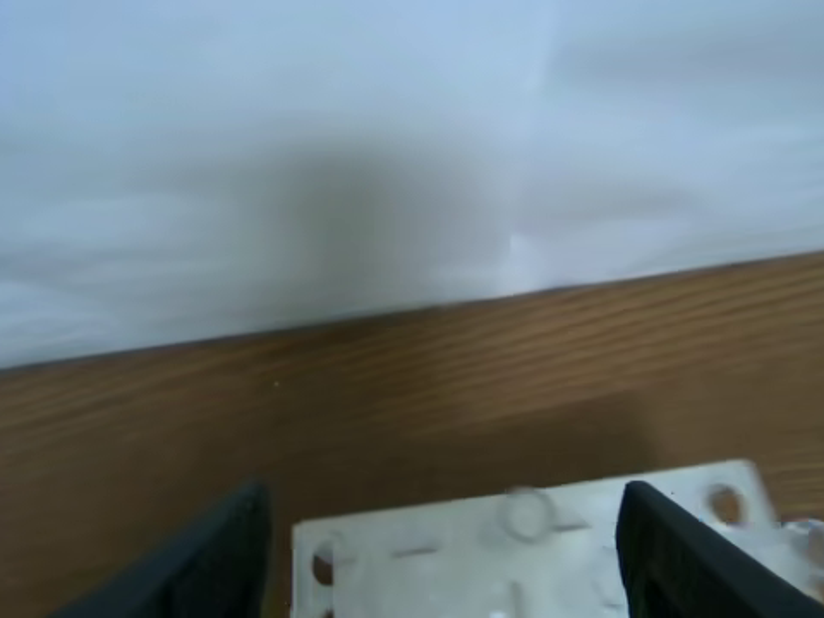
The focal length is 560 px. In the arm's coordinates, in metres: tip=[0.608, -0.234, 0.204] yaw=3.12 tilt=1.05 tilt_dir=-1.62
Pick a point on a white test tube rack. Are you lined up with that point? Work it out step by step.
White test tube rack: at (416, 553)
Where the gripper would land if it went straight down: (442, 597)
Gap right in the picture ≈ -0.009 m
Gap up in the picture ≈ 0.013 m
Picture right, in the arm's axes = (cos(yaw), sin(yaw)) = (cos(3.12), sin(3.12)) = (-1.000, 0.022)
Picture up, in the arm's axes = (-sin(yaw), cos(yaw)) = (-0.022, -1.000)
Move = gap right * picture right + gap up * picture up = -0.009 * (-1.000, 0.022) + 0.013 * (-0.022, -1.000) = (0.009, -0.013) m
New position = tip + move = (0.608, -0.234) + (0.009, -0.013) = (0.617, -0.247) m
Distance to move = sqrt(0.009^2 + (-0.013)^2) = 0.016 m
Lined up (within 0.02 m)? 0.016 < 0.02, so yes
